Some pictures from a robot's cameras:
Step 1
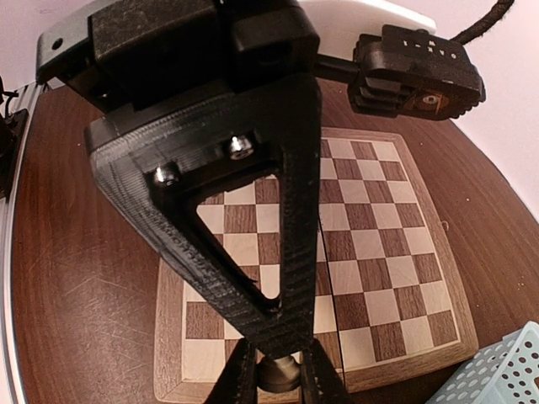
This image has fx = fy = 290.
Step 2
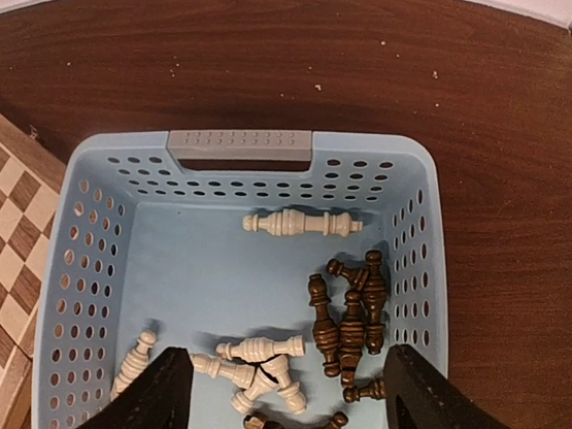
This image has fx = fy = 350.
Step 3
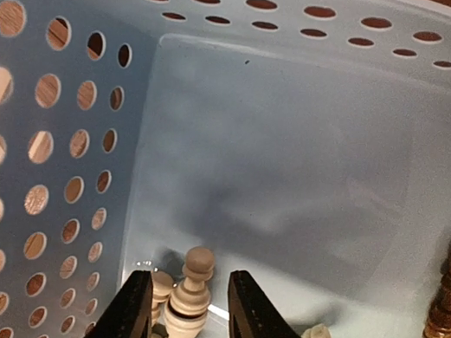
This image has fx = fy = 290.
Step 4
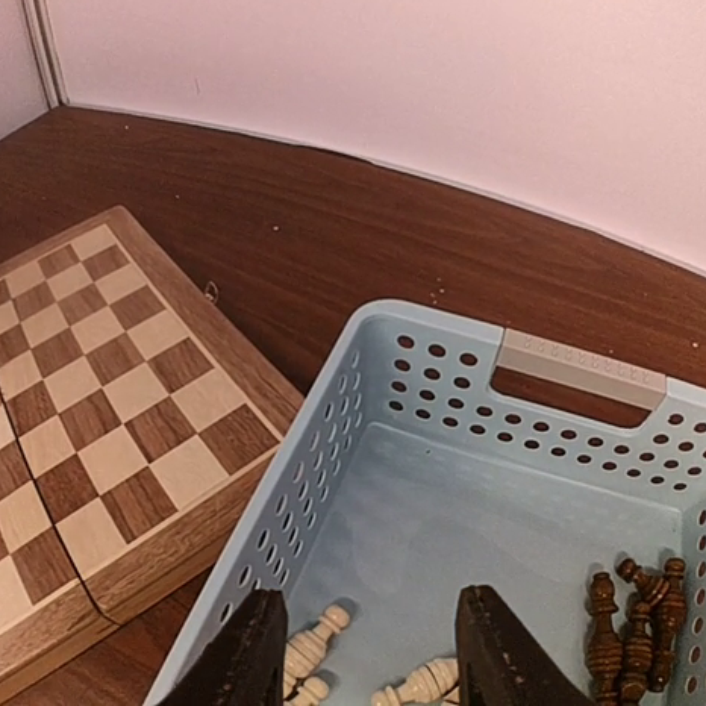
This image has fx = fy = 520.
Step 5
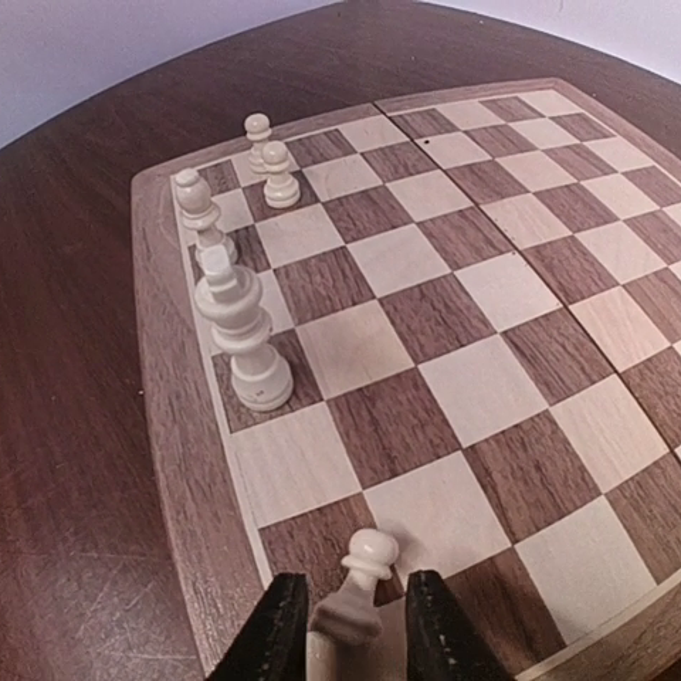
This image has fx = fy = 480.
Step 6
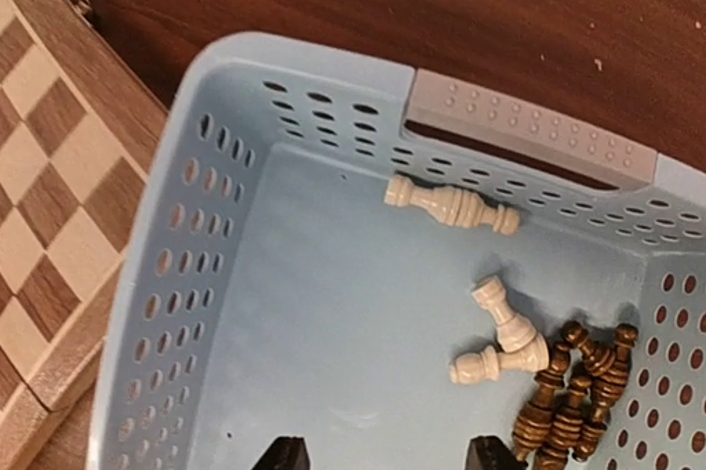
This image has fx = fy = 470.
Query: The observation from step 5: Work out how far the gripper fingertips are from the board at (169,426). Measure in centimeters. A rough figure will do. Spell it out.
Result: eight centimetres
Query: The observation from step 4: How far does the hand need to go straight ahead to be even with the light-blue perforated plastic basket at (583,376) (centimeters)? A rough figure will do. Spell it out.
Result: twelve centimetres
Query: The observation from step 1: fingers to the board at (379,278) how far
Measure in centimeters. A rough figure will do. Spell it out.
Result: seventeen centimetres
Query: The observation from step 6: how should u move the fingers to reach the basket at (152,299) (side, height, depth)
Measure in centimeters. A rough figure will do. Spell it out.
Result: left by seven centimetres, up by one centimetre and forward by five centimetres
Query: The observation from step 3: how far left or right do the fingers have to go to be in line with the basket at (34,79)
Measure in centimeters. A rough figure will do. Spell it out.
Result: left by four centimetres
